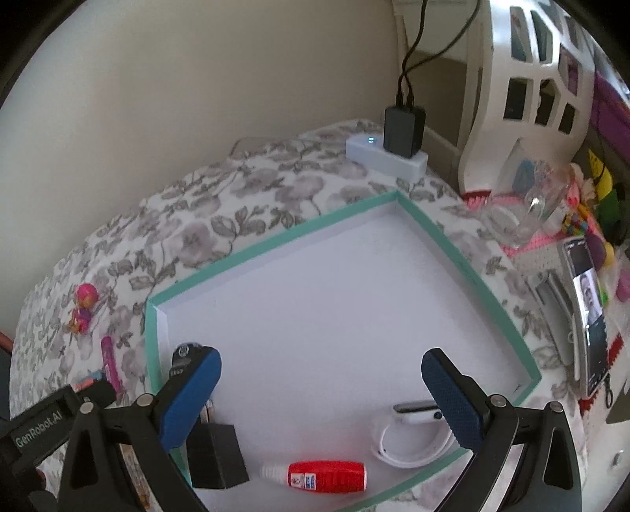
1. Find the distance between point column 523, row 283 and the camera. [centimetres] A rough figure will do.
19cm.
2. How far is point column 430, row 400 from where the picture was taken in centimetres? A rough figure will do.
It's 15cm away.
3. Which is farther out, point column 525, row 269 or point column 232, row 178?
Farther: point column 232, row 178
4. Determine whether point column 465, row 194 is located at a distance greater than 57cm from the camera. Reply YES or NO.
NO
5. What's the 3D distance point column 525, row 269 to point column 465, row 194 in centimetres? A rough figure will do.
Looks like 13cm.
6. Can you tell if point column 232, row 450 is more than 6cm away from the camera? Reply YES or NO.
YES
